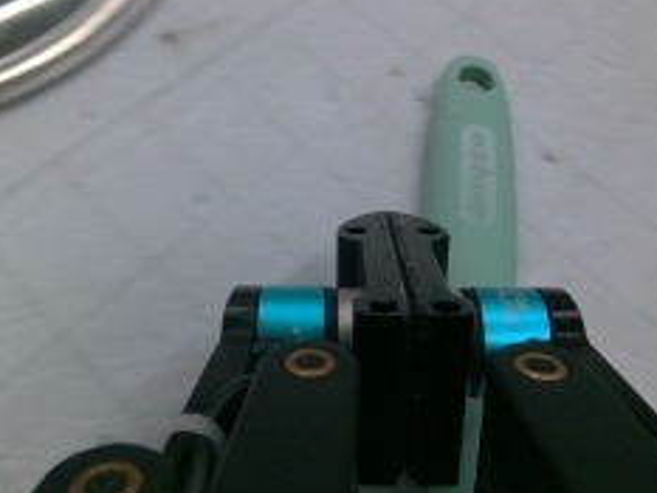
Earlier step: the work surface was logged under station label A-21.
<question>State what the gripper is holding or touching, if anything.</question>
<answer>The gripper's jaws look closed together, with nothing visibly held between them.</answer>
<question>In terms of distance to the camera, which is greater: the point at (207, 195) or the point at (303, 43)? Tell me briefly.</question>
<answer>Farther: the point at (303, 43)</answer>
<question>Let me know the depth of the mint-green utensil handle at pixel (469, 159). In cm, please. Tell me briefly.</question>
<answer>12.4cm.</answer>
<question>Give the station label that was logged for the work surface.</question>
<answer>A-21</answer>
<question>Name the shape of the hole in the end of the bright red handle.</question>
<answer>The handle is green; its hole is roundish.</answer>
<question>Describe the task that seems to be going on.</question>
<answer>Possibly reaching for a utensil</answer>
